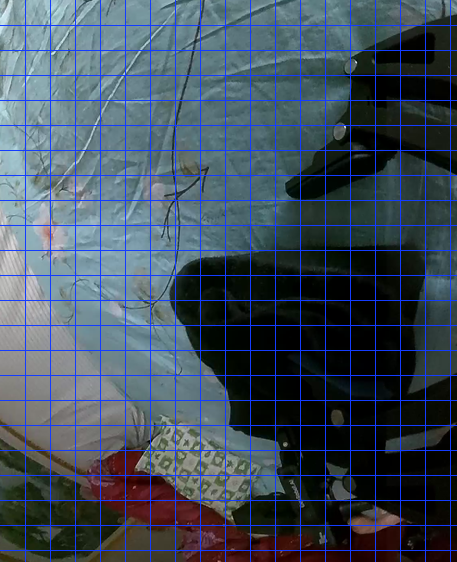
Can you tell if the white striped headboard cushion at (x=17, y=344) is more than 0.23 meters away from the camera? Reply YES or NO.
YES.
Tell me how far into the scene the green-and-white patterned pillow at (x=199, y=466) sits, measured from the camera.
0.537 meters.
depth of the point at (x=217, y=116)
0.104 meters.
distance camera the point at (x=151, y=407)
0.637 meters.
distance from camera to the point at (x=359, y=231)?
0.110 meters.
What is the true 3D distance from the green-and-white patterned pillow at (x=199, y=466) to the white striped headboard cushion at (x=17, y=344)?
0.547 meters.
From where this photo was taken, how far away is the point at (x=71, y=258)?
0.322 meters.
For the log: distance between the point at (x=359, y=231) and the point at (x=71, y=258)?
0.369 meters.
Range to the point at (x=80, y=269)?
0.326 meters.
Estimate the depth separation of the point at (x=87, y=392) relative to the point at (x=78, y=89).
0.406 meters.
